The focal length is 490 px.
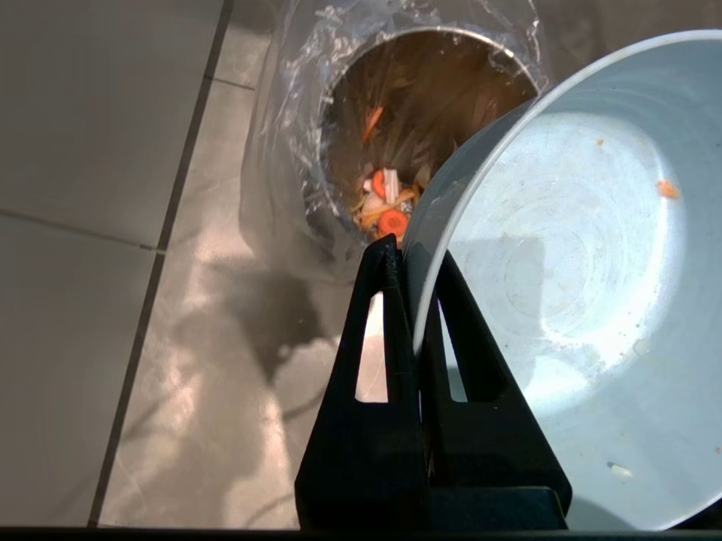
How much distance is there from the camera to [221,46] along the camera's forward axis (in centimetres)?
65.3

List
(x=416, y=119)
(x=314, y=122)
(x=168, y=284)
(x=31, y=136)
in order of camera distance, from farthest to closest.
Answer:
(x=168, y=284), (x=416, y=119), (x=314, y=122), (x=31, y=136)

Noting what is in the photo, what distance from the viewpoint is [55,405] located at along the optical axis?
1.321 ft

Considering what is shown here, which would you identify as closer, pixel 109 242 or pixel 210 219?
pixel 109 242

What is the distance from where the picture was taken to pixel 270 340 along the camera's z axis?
0.652m

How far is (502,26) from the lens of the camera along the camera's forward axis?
402mm

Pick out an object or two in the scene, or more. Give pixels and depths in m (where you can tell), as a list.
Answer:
- trash bin (304, 113): 0.377 m
- pale-blue dish (603, 278)

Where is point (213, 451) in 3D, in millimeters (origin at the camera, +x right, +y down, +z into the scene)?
(-192, 237, 637)

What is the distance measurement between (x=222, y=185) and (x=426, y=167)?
0.274 m

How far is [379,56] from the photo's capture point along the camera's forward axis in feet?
1.334

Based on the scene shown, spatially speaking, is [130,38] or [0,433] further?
[130,38]

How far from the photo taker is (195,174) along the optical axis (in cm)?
65.0

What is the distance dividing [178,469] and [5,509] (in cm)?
28.8

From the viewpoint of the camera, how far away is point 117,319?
512 millimetres

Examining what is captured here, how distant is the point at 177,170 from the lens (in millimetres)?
602

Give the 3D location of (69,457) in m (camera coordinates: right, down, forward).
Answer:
(-0.273, 0.176, 0.455)

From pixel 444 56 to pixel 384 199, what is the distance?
22.3 centimetres

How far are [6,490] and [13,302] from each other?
150mm
